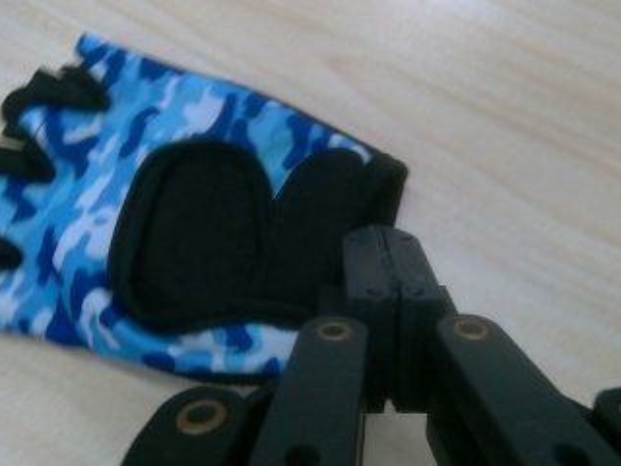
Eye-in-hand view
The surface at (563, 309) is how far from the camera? The depth of the surface at (563, 309) is 0.124 meters.
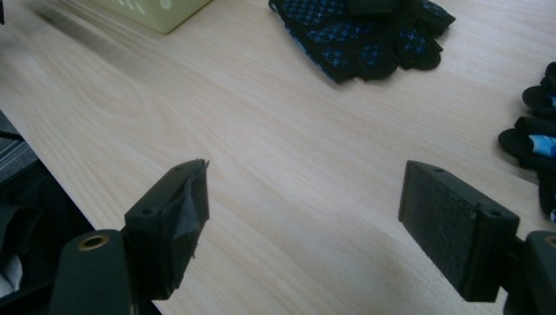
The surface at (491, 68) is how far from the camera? The depth of the surface at (491, 68) is 0.162 meters.
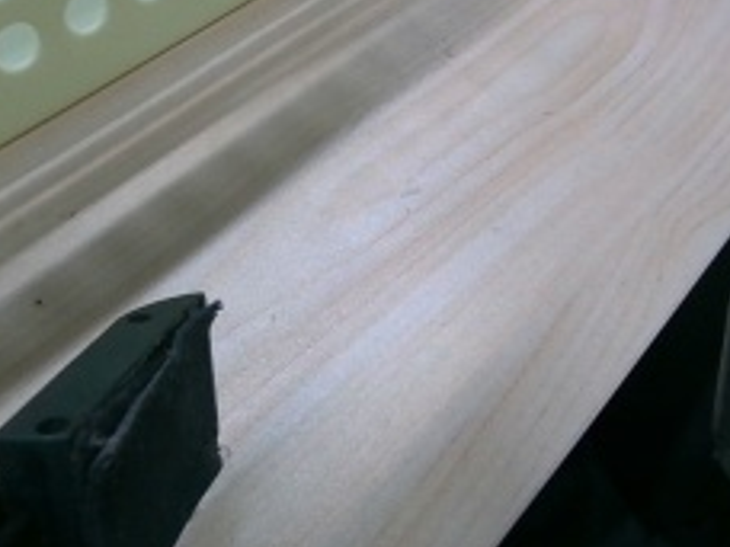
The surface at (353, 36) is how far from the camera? The depth of the surface at (353, 36) is 0.172 meters.
